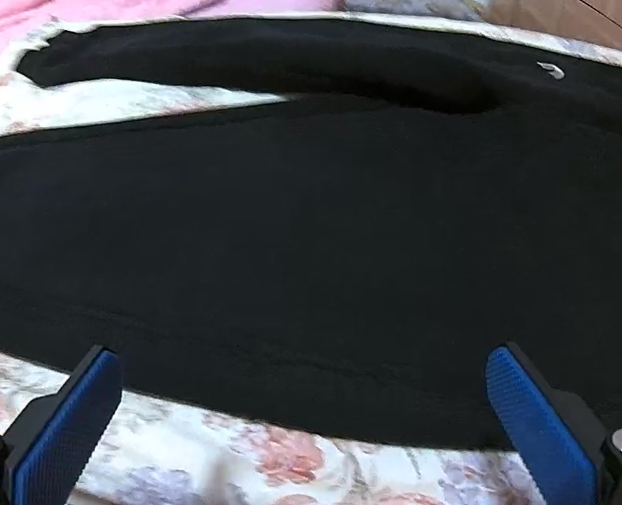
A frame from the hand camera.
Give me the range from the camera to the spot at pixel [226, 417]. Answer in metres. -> 0.173 m
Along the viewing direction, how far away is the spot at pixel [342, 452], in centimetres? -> 16.2 cm
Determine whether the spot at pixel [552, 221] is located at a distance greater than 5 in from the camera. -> yep
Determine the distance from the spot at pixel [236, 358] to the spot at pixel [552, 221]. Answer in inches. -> 8.1 in
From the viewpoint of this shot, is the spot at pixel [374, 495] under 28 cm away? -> yep
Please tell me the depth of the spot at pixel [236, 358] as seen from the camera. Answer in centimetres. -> 19.2 cm
